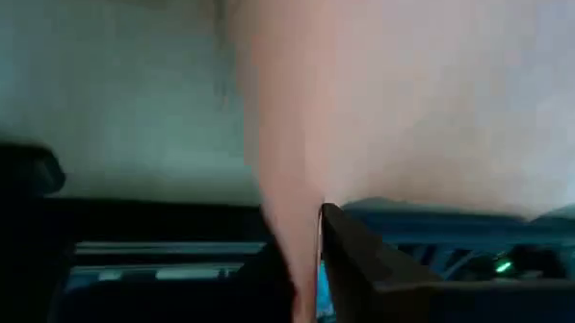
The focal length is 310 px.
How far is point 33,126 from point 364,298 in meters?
0.10

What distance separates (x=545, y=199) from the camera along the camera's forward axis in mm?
198

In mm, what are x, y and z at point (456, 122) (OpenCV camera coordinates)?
(74, -17, 136)

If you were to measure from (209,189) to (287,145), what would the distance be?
45 millimetres

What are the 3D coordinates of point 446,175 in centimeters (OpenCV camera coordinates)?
(8.4, 0.7, 16.3)

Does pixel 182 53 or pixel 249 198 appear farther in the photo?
pixel 249 198

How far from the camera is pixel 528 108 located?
0.14m

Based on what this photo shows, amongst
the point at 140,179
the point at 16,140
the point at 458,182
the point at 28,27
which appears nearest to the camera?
the point at 28,27

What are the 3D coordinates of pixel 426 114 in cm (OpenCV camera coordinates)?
(5.8, -2.0, 13.0)

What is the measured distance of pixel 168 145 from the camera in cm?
10.7

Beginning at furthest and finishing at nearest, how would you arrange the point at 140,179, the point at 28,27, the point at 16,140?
the point at 140,179
the point at 16,140
the point at 28,27

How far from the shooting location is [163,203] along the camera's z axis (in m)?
0.15

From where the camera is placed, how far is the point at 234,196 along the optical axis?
151 mm

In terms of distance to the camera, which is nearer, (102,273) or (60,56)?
(60,56)

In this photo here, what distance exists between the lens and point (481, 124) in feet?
0.46

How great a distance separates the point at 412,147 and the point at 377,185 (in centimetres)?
2.8

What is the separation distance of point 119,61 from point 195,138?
0.122 feet

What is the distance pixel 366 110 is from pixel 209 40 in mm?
71

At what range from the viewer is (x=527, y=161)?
16.8cm

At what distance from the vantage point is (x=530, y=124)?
5.78 inches

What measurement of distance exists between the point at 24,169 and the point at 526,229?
0.926 ft

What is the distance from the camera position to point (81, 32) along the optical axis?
6.5 cm

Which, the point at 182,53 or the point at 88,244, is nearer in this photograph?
the point at 182,53
